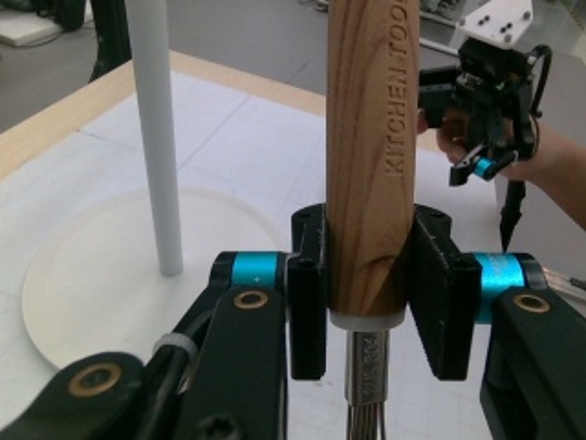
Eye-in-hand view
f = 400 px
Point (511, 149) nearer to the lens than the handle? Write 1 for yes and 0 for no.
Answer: 0
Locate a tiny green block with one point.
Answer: can't see any tiny green block
